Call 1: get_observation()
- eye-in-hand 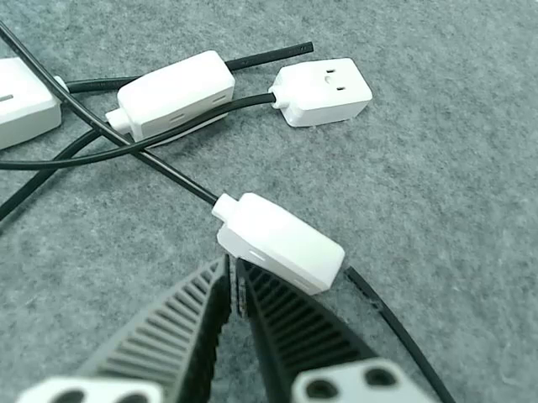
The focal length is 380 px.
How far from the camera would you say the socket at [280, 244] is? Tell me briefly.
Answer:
Close to 15.2cm.
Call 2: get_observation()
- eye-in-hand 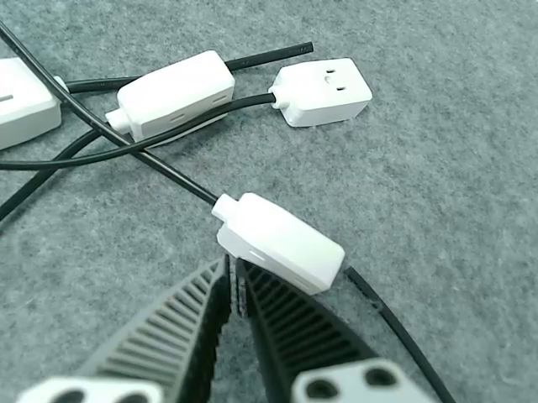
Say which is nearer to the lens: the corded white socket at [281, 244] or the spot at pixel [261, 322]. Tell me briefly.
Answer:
The spot at pixel [261, 322], I think.
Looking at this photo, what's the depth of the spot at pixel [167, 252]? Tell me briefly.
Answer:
Maybe 16.6cm.
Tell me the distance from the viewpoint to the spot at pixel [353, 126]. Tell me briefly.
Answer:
Somewhere near 22.4cm.
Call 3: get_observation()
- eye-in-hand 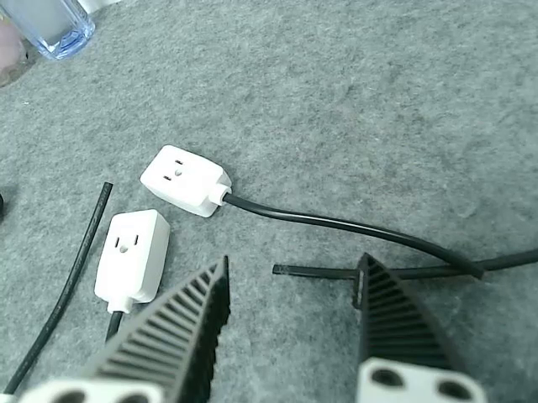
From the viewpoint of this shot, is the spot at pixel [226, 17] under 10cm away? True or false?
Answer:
False
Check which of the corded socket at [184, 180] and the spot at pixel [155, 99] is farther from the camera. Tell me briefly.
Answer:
Farther: the spot at pixel [155, 99]
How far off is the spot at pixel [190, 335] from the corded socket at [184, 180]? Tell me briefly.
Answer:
Best guess: 14.4cm.
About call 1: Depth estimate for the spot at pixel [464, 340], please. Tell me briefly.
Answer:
Roughly 19.7cm.
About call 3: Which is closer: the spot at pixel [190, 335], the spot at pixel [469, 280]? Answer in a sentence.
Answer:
The spot at pixel [190, 335] is closest.
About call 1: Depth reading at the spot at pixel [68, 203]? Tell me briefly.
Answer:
Depth: 16.1cm.
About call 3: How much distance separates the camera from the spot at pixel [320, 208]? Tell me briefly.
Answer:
Roughly 21.0cm from the viewpoint.
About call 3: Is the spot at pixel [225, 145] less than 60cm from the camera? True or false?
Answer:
True
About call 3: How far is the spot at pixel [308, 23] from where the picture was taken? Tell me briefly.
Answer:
Depth: 28.9cm.
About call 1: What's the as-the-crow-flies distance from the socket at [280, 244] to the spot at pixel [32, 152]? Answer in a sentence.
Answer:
It's about 11.4cm.
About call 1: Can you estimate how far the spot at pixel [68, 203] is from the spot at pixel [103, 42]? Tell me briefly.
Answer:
Just about 8.8cm.
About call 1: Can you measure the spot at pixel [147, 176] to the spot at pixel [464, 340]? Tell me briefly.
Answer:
Looks like 17.9cm.
